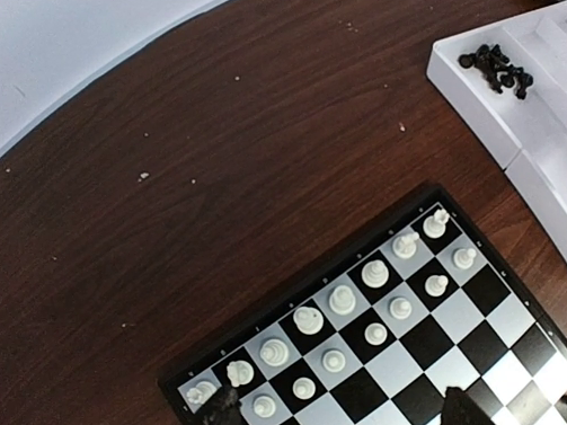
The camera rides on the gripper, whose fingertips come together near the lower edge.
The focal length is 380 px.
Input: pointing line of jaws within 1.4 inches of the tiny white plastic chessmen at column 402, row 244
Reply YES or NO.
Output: NO.
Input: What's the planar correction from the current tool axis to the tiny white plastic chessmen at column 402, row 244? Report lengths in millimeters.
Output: 45 millimeters right; 48 millimeters down.
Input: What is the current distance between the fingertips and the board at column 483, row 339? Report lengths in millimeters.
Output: 207 millimeters.
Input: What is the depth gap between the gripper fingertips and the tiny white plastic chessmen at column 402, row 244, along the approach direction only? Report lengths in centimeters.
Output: 17.6 centimeters.
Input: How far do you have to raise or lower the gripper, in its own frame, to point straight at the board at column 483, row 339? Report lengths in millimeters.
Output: 111 millimeters down.
